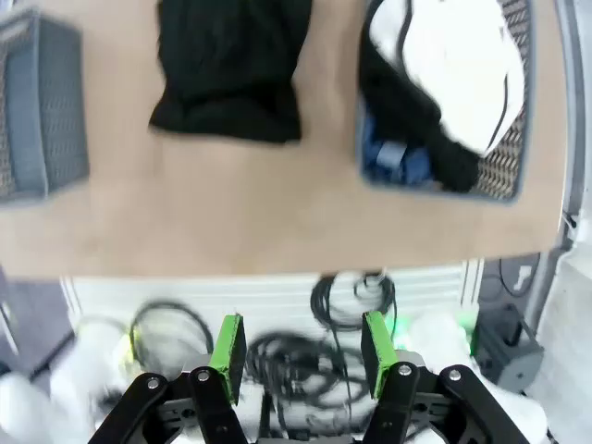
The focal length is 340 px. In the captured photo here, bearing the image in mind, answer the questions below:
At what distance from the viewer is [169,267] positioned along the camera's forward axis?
1.771 feet

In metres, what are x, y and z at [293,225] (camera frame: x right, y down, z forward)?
(0.000, 0.003, 0.512)

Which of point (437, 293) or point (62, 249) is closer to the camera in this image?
point (62, 249)

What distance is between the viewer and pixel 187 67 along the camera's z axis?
392 mm

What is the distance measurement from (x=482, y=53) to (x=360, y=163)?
0.20m

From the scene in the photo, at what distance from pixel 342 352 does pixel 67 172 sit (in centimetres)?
67.8

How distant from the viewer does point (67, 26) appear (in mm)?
373

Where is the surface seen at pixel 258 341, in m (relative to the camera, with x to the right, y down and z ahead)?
(-0.082, 0.273, 0.737)

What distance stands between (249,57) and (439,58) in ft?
0.77

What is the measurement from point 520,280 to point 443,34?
1.75 meters

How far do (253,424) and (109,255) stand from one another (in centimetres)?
66.5

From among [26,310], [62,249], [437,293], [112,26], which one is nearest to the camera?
[112,26]

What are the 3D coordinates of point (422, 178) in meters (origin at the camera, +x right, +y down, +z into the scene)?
(0.149, -0.052, 0.369)

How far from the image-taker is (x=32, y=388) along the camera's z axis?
18.48 inches

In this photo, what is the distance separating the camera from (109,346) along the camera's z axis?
68.5cm

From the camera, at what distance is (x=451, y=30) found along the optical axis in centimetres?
28.8

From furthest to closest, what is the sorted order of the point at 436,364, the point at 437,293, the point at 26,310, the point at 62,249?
the point at 26,310 > the point at 437,293 > the point at 436,364 > the point at 62,249

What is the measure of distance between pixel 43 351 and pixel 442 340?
2.41 meters

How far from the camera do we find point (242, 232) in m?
0.52

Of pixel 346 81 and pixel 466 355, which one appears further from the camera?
pixel 466 355

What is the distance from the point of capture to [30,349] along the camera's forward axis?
5.672 feet

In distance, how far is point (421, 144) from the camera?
0.32 metres

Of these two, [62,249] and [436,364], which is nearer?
[62,249]
